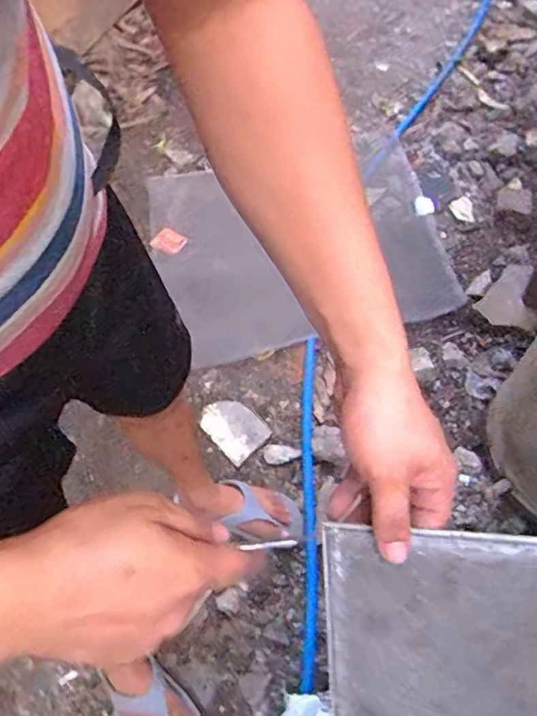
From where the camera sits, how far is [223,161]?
31.6 centimetres

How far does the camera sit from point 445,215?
1.44 meters

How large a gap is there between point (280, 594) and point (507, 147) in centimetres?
134.1

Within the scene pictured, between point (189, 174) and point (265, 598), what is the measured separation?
46.96 inches

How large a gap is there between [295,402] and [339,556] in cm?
85.9

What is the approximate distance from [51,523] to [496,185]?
1.51 m

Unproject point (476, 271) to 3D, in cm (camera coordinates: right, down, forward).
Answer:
(52.5, -21.9, 132.9)

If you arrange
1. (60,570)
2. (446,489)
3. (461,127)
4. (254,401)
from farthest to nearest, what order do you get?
(461,127)
(254,401)
(446,489)
(60,570)

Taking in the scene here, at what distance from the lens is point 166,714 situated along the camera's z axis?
2.847 ft

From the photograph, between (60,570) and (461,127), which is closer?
(60,570)

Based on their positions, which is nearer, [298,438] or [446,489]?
[446,489]

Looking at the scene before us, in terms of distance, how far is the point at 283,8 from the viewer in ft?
0.89

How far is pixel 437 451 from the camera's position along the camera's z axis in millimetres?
307

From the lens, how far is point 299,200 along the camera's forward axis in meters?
0.30

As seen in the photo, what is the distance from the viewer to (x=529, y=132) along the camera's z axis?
155.3 cm

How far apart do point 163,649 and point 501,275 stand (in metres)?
1.11

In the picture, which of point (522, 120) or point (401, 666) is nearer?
point (401, 666)

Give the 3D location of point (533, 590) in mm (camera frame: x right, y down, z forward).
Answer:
(154, 134, 305)

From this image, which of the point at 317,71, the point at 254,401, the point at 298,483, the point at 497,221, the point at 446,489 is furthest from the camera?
the point at 497,221

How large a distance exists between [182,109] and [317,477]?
1248 millimetres

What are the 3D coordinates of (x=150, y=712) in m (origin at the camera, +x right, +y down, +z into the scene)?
(-0.196, 0.588, 0.875)

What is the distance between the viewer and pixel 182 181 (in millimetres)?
1581

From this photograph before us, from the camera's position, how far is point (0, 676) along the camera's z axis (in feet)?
3.21
